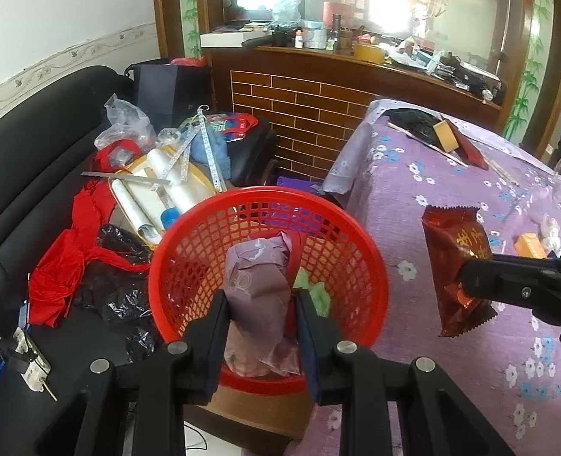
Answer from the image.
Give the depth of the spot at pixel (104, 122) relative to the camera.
Around 768 millimeters
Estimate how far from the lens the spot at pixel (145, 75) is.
Around 757 millimeters
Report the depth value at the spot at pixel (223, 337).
Around 94 millimeters
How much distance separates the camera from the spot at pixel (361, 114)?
Around 849 millimeters
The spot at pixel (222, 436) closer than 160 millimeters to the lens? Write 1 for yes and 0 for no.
0
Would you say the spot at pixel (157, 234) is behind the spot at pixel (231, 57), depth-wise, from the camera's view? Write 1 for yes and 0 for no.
0
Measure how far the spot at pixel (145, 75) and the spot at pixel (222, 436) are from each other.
Around 1089 millimeters
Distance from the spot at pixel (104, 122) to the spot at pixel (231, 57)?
Around 563 millimeters
